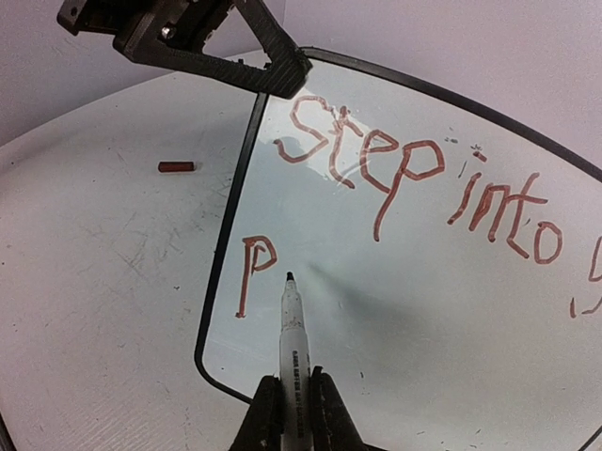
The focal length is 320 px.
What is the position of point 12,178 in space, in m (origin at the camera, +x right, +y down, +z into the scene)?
(-0.391, -0.066, 0.331)

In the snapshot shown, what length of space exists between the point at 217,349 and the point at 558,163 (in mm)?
215

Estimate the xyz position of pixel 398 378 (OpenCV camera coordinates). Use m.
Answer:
(0.059, 0.085, 0.160)

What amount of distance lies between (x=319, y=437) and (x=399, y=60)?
0.644 m

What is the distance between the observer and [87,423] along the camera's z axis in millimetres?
178

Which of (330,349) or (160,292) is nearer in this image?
(330,349)

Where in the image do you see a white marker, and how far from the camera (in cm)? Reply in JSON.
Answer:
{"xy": [292, 323], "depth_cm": 10.9}

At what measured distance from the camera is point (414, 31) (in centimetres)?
49.4

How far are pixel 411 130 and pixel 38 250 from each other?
1.169 feet

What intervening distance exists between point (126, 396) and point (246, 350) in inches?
4.45

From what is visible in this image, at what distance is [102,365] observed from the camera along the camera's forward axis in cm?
21.1

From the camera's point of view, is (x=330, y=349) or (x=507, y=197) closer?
(x=507, y=197)

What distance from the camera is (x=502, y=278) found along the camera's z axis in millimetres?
133

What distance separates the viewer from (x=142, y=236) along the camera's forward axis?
301 mm

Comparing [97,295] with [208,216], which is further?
[208,216]

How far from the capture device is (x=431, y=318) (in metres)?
0.148

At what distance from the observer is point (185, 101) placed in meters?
0.489

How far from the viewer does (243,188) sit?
160 millimetres
